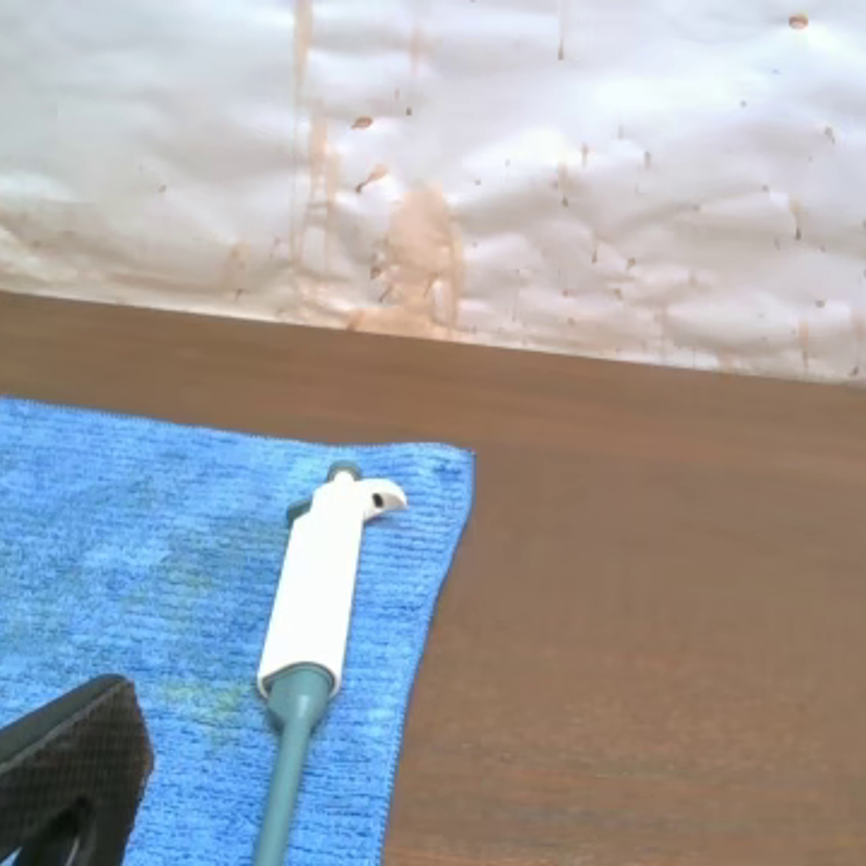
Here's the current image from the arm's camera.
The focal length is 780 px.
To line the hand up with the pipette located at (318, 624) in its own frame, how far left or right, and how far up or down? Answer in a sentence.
To line the gripper up with the pipette located at (318, 624) in its own frame, it should move 0.087 m to the left and 0.137 m down.
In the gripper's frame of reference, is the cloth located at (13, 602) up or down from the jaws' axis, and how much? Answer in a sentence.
The gripper's vertical error to the cloth located at (13, 602), expressed in its own frame, is 0.140 m down.
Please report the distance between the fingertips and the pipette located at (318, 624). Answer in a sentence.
The straight-line distance between the gripper tips and the pipette located at (318, 624) is 0.239 m.
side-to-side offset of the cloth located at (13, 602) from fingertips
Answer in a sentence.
Taken left-right from the claw, the cloth located at (13, 602) is located 0.225 m to the left.
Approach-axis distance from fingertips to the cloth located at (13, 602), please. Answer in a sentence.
Along the tool axis, the cloth located at (13, 602) sits beyond the tool tip by 0.182 m.
